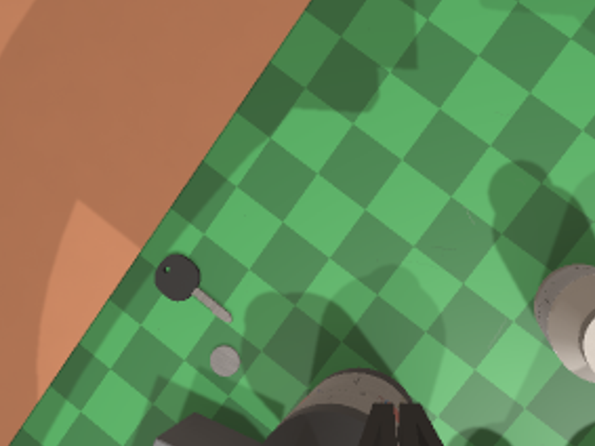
distance camera to the coin at [226, 360]:
41.7 centimetres
the surface at [518, 156] range from camera:
37.9 centimetres
depth reading for the key at [186, 282]:
42.2 centimetres
the coin at [226, 360] distance from the key at [186, 282]:
5.1 centimetres
the surface at [373, 295] range from camera:
39.8 centimetres
depth reading for the surface at [472, 293]:
38.5 centimetres
camera range to the surface at [183, 272]:
42.2 centimetres
